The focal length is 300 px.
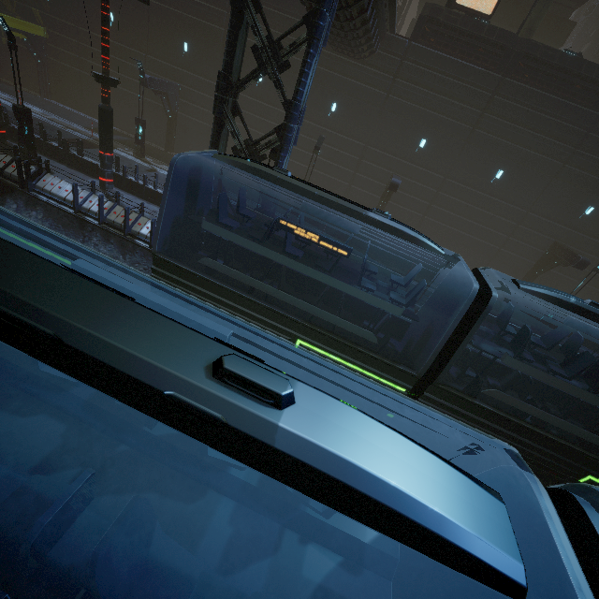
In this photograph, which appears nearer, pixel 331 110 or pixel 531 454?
pixel 531 454

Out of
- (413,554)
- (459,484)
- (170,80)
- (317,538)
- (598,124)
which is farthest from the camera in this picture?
(170,80)

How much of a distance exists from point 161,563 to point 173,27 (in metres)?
29.8

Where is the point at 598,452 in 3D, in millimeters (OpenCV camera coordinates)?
(8892, 4551, 8906)

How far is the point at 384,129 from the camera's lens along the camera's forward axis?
20734 millimetres

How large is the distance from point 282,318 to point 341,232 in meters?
16.0

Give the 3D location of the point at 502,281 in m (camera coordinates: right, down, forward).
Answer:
(15.61, -1.41, 23.08)

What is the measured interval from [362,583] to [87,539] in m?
2.53

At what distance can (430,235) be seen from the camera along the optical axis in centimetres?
2300

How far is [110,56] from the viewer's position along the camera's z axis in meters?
23.2

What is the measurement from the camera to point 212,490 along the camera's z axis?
3.14 meters

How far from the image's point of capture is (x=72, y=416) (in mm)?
3270

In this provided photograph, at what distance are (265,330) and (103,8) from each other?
13581 mm

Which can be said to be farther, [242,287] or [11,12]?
[11,12]

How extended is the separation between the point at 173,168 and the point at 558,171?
77.4 ft

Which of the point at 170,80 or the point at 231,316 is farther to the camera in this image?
the point at 170,80

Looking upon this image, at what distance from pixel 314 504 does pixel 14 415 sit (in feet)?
10.5

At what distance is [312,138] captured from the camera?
72.4ft

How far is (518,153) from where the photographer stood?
1917 cm

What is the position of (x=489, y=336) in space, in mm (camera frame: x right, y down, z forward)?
(5475, 1063, 8609)

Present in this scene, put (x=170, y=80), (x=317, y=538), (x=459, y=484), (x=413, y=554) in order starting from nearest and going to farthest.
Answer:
(x=459, y=484) < (x=317, y=538) < (x=413, y=554) < (x=170, y=80)

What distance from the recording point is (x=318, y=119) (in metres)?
21.5

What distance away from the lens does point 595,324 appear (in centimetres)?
2266
